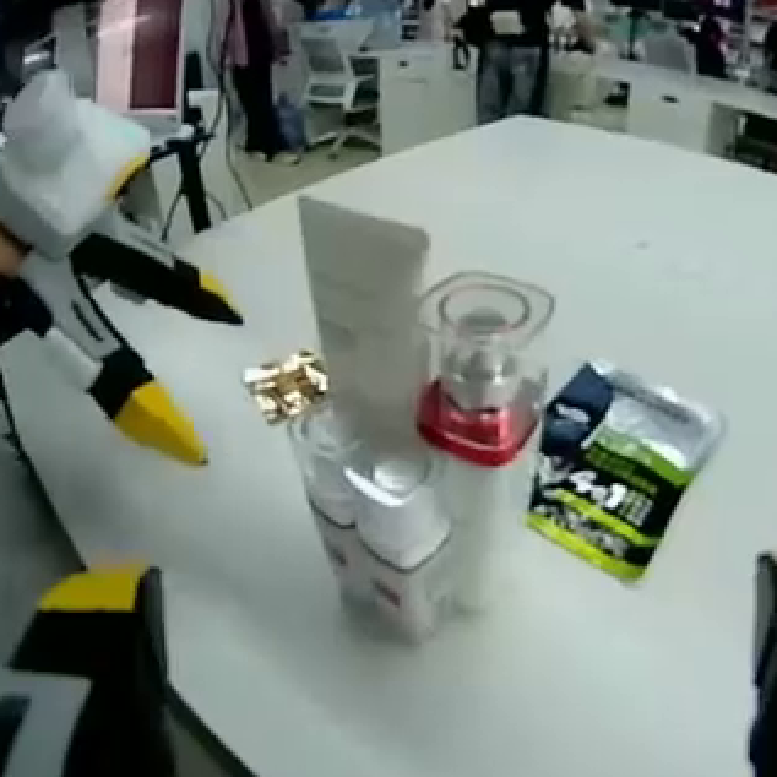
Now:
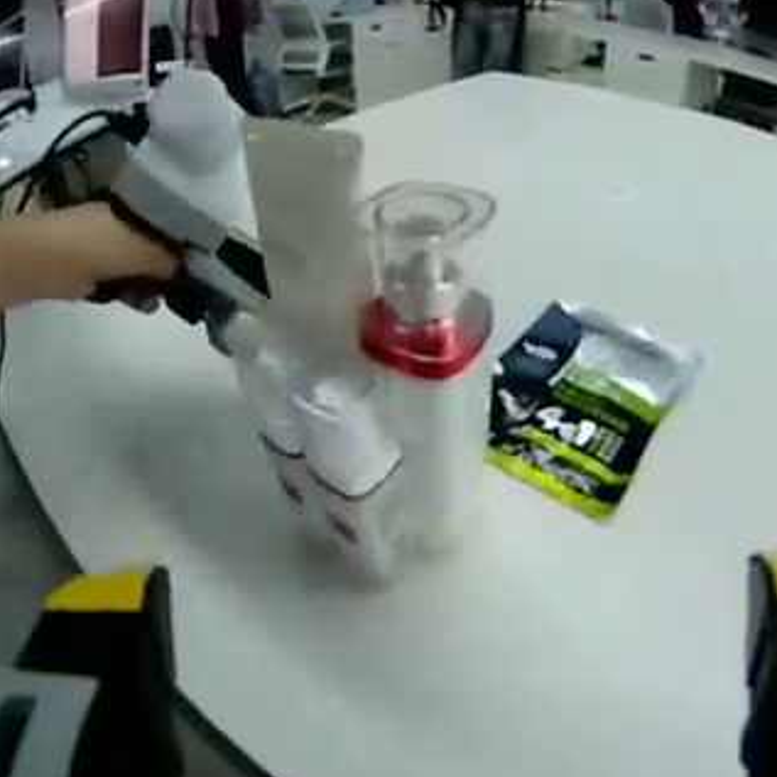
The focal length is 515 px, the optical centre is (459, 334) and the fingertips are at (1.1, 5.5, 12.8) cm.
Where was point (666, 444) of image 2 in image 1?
[694, 507]
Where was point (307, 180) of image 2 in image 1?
[366, 263]
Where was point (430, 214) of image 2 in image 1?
[492, 310]
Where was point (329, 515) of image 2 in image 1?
[375, 581]
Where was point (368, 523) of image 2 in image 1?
[415, 591]
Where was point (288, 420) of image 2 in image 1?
[341, 494]
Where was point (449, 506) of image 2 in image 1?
[487, 568]
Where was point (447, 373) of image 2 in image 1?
[500, 461]
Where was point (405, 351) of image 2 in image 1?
[461, 439]
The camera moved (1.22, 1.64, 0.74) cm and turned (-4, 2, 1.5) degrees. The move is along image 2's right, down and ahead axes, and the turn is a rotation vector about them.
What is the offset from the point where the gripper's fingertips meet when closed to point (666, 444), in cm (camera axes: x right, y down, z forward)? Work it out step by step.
In image 1: (694, 507)
Lens distortion: too large to triangulate
Estimated depth ≈ 27.9 cm
Right of the camera ≈ 12.1 cm
Down from the camera ≈ 6.4 cm
From the fingertips = (right, down, depth) - fingertips = (12.1, 6.4, 27.9) - (1.1, 5.5, 12.8) = (11.0, 0.9, 15.1) cm
Between the fingers? no
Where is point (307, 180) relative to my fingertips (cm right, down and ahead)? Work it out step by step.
In image 1: (366, 263)
Lens distortion: too large to triangulate
Estimated depth ≈ 15.1 cm
Right of the camera ≈ -4.7 cm
Down from the camera ≈ -4.8 cm
From the fingertips = (right, down, depth) - fingertips = (-4.7, -4.8, 15.1) - (1.1, 5.5, 12.8) = (-5.8, -10.3, 2.3) cm
Between the fingers? no
